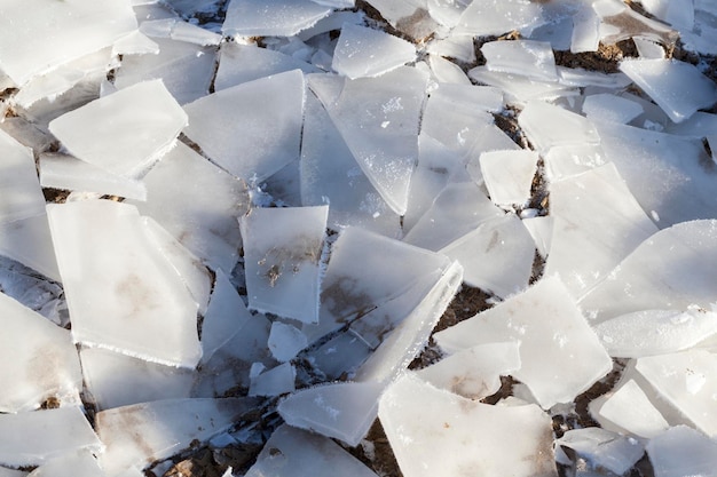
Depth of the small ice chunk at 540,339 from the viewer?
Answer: Somewhere near 153.5cm.
